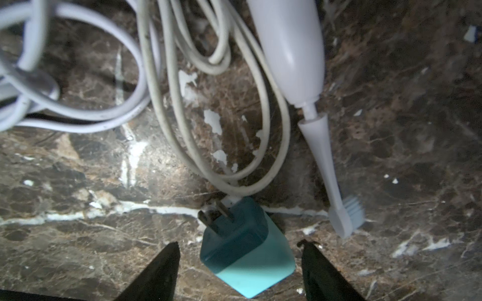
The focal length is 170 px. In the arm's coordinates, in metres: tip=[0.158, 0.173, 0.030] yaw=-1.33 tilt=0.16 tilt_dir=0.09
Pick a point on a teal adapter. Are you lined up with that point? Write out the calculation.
Teal adapter: pixel (245, 250)
Going straight down, the gripper lands at: (239, 251)
Gap right in the picture: about 0.003 m
Gap up in the picture: about 0.003 m
Picture right, in the arm's axes = (cos(yaw), sin(yaw)) = (cos(-1.33), sin(-1.33)) = (0.238, -0.971)
Picture up, in the arm's axes = (-sin(yaw), cos(yaw)) = (0.971, 0.238)
Move = gap right * picture right + gap up * picture up = 0.003 * (0.238, -0.971) + 0.003 * (0.971, 0.238) = (0.004, -0.002) m
Goal = tip + move = (0.158, 0.173) + (0.004, -0.002) = (0.162, 0.171) m
Distance to move = sqrt(0.004^2 + (-0.002)^2) = 0.004 m
Lined up (within 0.02 m)? 0.004 < 0.02, so yes
